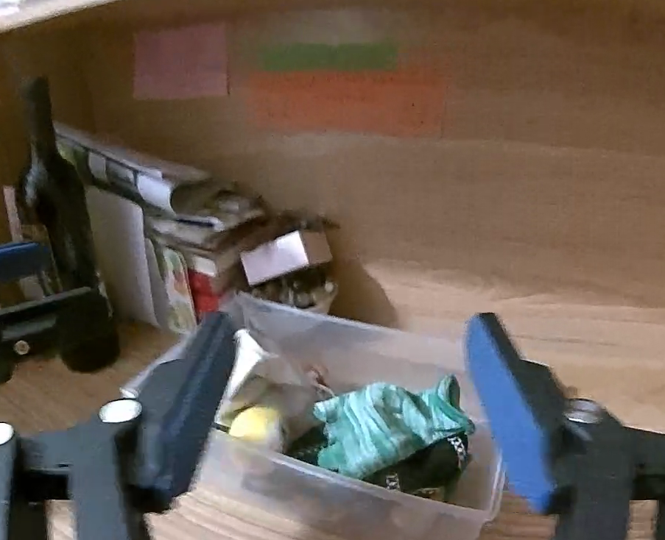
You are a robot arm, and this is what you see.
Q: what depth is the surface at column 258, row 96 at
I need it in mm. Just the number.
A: 461
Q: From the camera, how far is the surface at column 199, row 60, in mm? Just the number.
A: 466
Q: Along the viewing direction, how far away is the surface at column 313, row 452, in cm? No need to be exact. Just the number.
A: 30
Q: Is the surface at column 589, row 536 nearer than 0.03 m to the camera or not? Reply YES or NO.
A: NO
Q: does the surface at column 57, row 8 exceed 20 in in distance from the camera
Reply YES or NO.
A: NO
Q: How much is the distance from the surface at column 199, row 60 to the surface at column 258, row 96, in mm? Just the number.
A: 88
